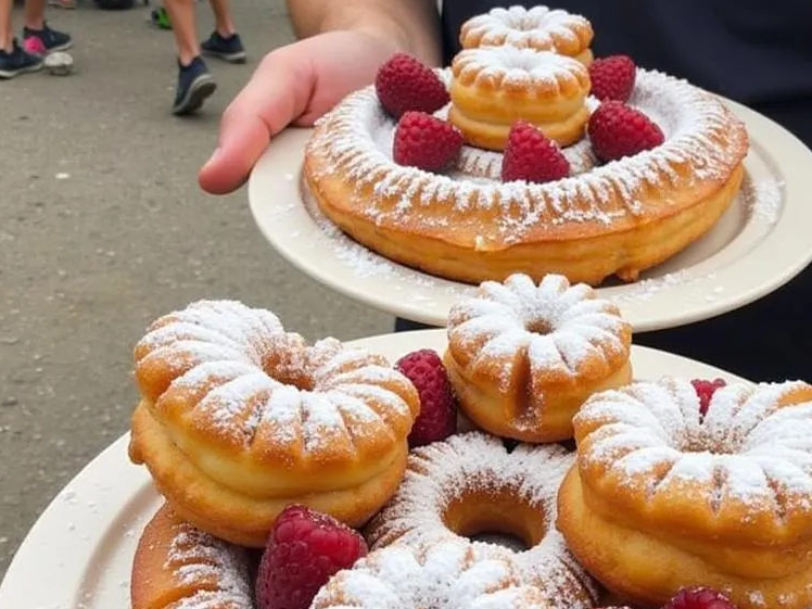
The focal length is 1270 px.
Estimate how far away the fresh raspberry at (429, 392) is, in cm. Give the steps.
Edge pixels: (420, 349), (437, 442)
Real span ≈ 2.6 cm
Span in the image = √((437 - 420)² + (442 - 349)²) = 95 px
Depth = focal length · real span / span in the image = 1270 · 2.6 / 95 = 34.8 cm
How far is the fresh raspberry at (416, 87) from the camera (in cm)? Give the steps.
Edge pixels: (374, 89), (447, 89)
Real span ≈ 3.2 cm
Span in the image = 447 - 374 = 73 px
Depth = focal length · real span / span in the image = 1270 · 3.2 / 73 = 55.7 cm
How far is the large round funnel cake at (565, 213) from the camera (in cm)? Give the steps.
Edge pixels: (302, 179), (747, 154)
Real span ≈ 16.8 cm
Span in the image = √((747 - 302)² + (179 - 154)²) = 446 px
Depth = focal length · real span / span in the image = 1270 · 16.8 / 446 = 47.8 cm
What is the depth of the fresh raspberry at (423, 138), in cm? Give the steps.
Edge pixels: (393, 134), (462, 150)
Real span ≈ 2.8 cm
Span in the image = √((462 - 393)² + (150 - 134)²) = 71 px
Depth = focal length · real span / span in the image = 1270 · 2.8 / 71 = 50.1 cm
